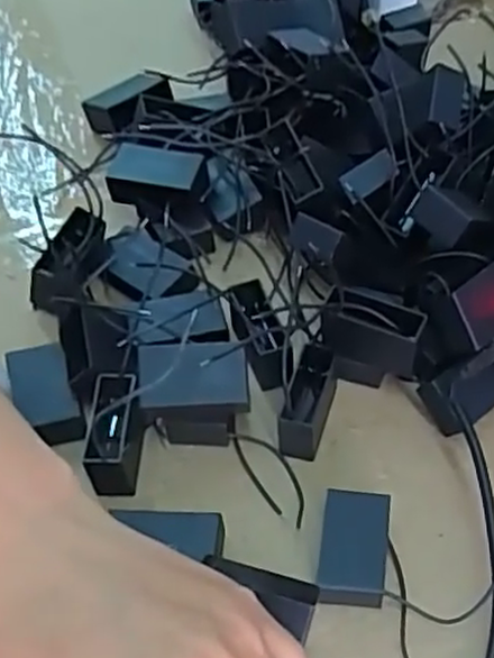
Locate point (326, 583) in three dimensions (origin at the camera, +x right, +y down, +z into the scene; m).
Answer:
(0.031, 0.102, 0.291)

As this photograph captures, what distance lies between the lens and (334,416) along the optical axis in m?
0.370

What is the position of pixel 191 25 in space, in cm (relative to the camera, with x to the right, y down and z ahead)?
(-3.4, -20.8, 61.2)

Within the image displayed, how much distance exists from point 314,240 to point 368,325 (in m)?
0.066

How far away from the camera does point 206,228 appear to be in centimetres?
44.4

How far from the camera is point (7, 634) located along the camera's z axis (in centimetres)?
19.9

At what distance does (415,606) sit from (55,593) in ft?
0.513

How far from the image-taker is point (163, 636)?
0.193 m

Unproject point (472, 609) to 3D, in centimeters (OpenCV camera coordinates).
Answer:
(9.2, 11.4, 28.5)

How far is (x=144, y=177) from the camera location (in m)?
0.442

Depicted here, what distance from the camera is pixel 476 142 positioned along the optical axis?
0.430 metres

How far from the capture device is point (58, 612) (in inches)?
7.88

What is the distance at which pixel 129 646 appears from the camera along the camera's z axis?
0.628 feet

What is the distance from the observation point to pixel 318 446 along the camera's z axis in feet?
1.169
